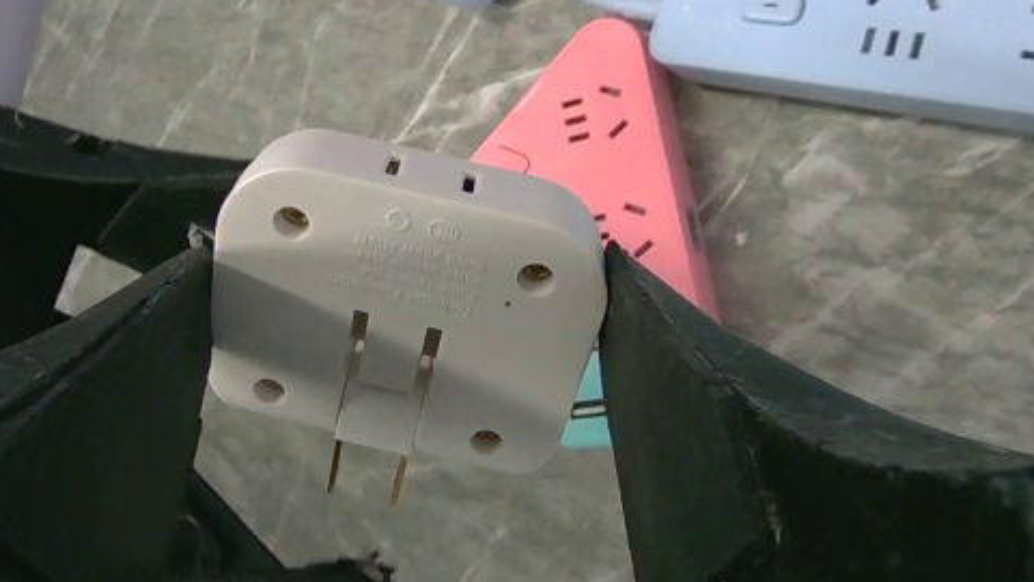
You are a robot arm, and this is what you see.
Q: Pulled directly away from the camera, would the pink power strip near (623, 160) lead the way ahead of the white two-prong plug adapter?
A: yes
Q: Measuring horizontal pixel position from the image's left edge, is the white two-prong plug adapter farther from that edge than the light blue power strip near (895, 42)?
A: no
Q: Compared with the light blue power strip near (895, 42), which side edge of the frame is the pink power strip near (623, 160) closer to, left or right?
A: left
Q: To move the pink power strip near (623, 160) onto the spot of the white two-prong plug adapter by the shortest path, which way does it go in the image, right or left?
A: left
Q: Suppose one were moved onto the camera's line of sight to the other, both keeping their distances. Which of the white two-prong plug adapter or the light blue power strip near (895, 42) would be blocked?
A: the light blue power strip
